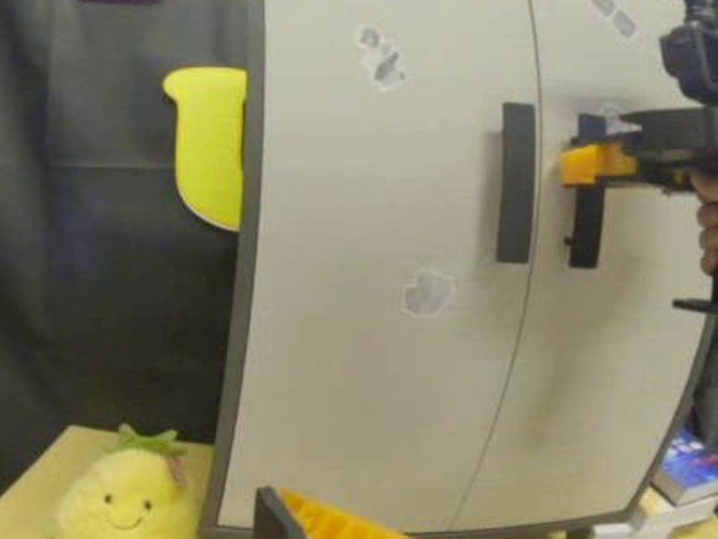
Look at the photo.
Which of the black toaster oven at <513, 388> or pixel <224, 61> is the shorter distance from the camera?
This photo doesn't show any black toaster oven.
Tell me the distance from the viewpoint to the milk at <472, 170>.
I can't tell, because I don't see any milk.
